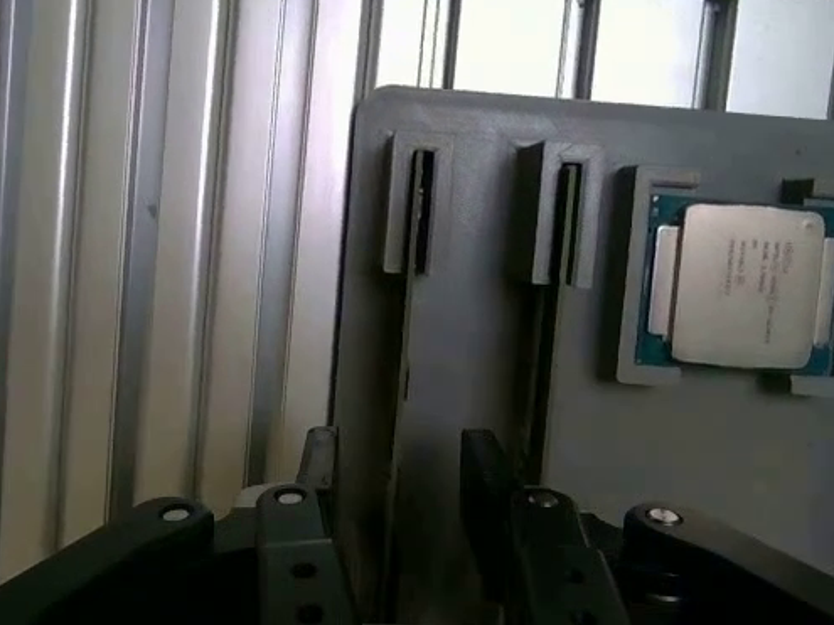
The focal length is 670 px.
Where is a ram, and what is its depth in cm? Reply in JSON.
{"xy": [403, 354], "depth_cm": 17.7}
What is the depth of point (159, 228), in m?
0.190
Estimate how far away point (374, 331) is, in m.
0.187
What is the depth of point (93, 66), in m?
0.187
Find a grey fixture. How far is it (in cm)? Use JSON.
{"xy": [474, 354], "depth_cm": 18.4}
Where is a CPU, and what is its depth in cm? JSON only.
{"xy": [742, 282], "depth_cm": 17.0}
